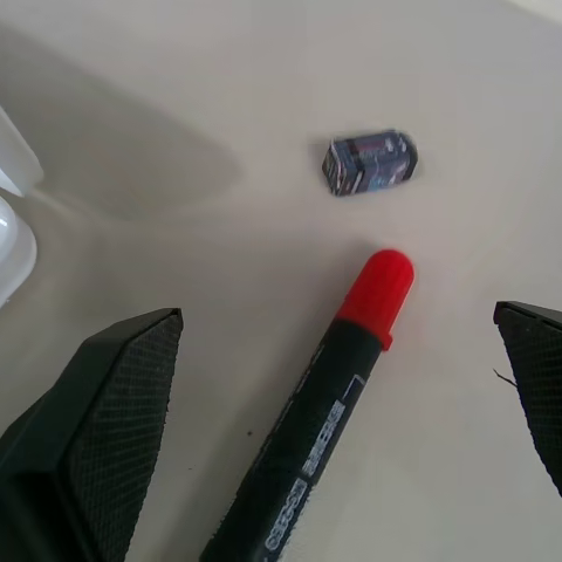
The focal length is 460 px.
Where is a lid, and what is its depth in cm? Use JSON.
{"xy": [375, 299], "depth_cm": 15.8}
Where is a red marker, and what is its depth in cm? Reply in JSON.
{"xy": [255, 527], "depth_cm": 12.4}
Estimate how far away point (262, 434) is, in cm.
14.4
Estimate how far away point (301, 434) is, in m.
0.136
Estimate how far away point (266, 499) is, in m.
0.128
